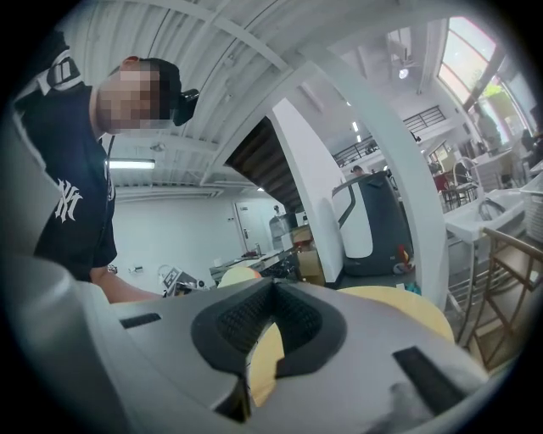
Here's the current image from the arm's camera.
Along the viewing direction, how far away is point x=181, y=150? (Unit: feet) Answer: 5.6 ft
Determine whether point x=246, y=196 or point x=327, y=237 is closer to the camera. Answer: point x=327, y=237
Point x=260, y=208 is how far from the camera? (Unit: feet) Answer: 15.0 ft
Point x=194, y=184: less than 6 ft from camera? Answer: no
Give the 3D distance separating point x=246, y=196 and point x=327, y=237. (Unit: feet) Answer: 11.4 ft
